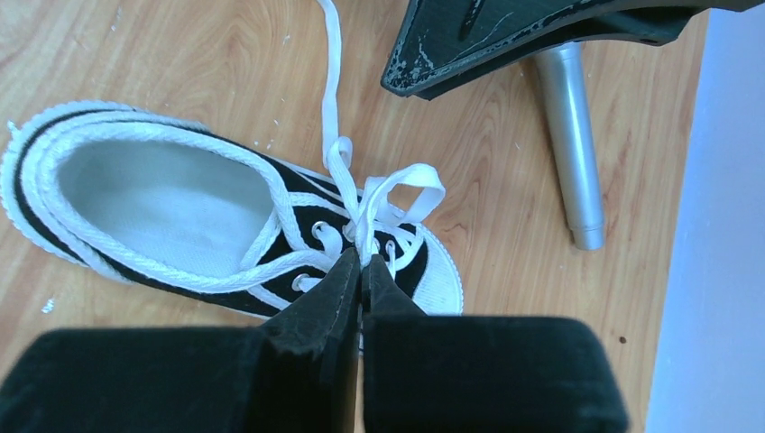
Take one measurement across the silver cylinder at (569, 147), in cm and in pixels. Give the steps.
Actual size ~ 3.3 cm
Endpoints: (553, 150), (593, 144)
Size in pixels = sqrt((593 - 553)**2 + (150 - 144)**2) = 40 px
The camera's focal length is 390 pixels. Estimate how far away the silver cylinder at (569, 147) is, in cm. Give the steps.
Depth = focal length * actual size / size in pixels = 390 * 3.3 / 40 = 32.2 cm
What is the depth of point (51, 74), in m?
0.183
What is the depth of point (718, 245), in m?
0.448
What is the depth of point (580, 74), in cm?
32.6
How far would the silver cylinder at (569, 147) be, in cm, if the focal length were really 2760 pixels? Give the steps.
Depth = focal length * actual size / size in pixels = 2760 * 3.3 / 40 = 227.7 cm
